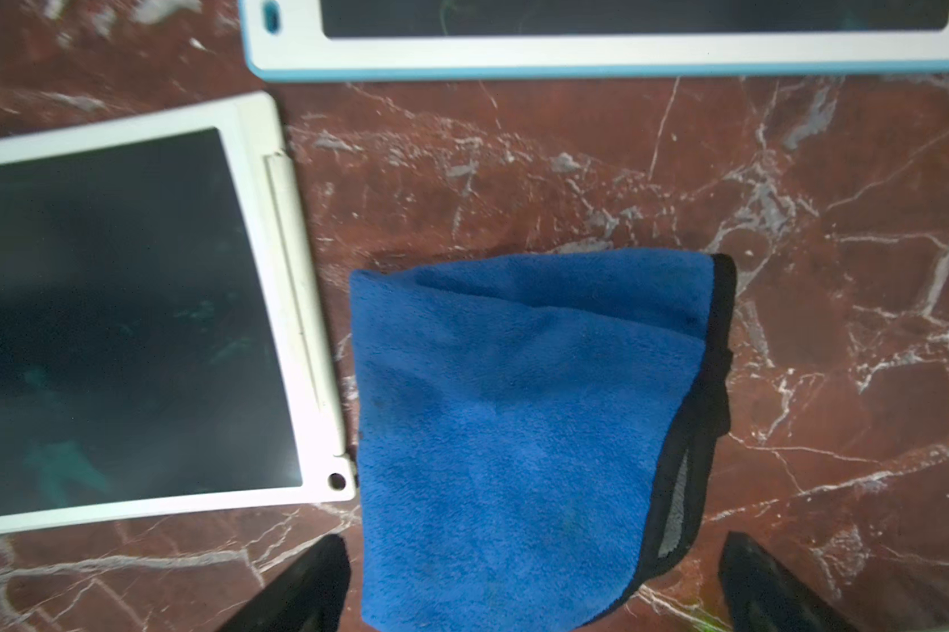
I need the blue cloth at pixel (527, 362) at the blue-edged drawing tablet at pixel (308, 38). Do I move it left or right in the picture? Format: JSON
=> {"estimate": "left"}
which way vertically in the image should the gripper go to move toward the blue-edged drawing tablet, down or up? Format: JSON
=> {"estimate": "up"}
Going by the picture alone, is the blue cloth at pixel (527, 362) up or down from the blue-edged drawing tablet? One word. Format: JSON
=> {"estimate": "down"}
